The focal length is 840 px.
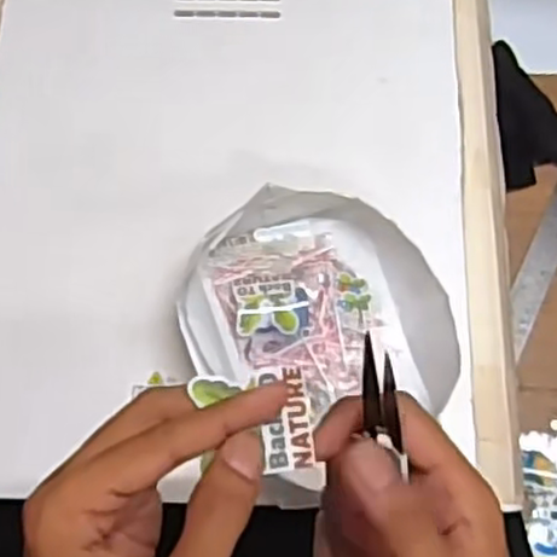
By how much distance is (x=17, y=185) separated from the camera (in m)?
0.598

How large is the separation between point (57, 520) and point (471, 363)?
0.348 m

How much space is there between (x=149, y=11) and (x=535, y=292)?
0.416 meters

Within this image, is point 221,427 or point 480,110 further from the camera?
point 480,110

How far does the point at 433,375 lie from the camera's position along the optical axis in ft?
1.804

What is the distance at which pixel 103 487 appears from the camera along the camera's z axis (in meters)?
0.298

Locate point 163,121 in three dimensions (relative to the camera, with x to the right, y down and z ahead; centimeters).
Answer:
(-8.6, -11.7, 61.6)

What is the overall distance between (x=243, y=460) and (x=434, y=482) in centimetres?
7.8

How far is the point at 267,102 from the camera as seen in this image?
62.4cm

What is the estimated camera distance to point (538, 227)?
30.47 inches

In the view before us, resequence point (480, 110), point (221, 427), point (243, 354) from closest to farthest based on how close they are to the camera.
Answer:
point (221, 427) → point (243, 354) → point (480, 110)

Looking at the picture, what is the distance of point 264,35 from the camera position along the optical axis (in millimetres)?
635

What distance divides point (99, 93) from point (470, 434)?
0.358 metres

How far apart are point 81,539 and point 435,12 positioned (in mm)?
493

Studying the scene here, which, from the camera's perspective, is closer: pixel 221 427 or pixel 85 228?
pixel 221 427

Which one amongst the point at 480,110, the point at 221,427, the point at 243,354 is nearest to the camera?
the point at 221,427

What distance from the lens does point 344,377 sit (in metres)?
0.560

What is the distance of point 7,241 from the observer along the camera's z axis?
0.587m

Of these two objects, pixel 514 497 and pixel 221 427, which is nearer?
pixel 221 427

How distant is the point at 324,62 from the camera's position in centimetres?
63.2

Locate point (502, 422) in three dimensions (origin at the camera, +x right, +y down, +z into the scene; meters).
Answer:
(0.146, 0.093, 0.568)

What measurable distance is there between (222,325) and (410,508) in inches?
10.75

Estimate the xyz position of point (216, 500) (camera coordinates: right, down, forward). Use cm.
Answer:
(-2.1, 7.5, 29.3)
